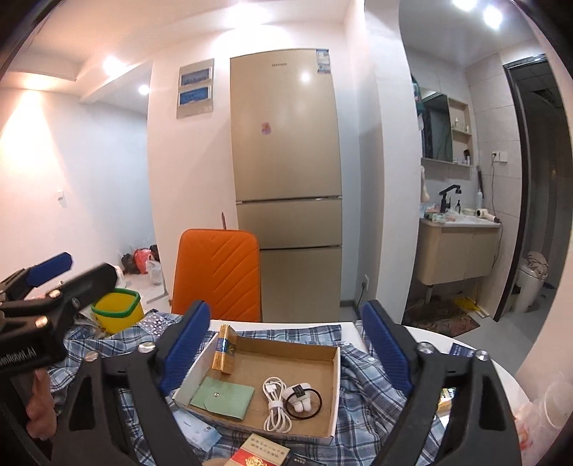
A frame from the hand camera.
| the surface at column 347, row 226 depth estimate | 1.57 m |
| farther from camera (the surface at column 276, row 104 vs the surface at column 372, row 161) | the surface at column 372, row 161 |
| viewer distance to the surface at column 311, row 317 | 1.20 m |
